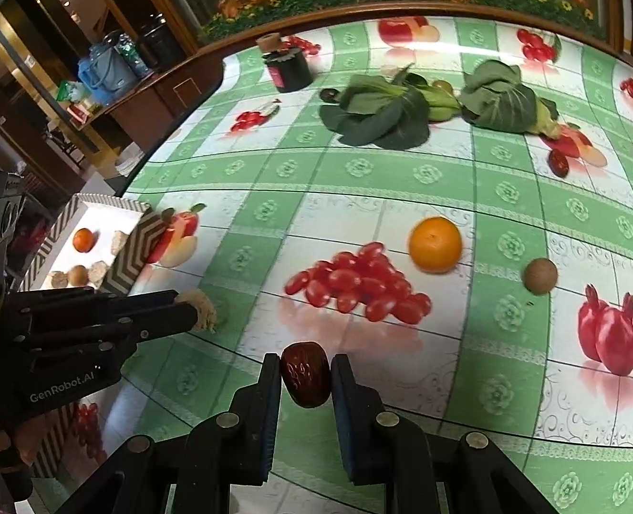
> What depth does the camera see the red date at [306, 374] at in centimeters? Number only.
10.9
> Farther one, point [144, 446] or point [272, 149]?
point [272, 149]
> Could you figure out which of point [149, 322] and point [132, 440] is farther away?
point [149, 322]
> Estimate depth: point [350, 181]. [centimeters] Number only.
24.0
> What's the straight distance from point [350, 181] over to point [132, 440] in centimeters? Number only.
22.9
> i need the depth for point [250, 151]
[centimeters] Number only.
31.1
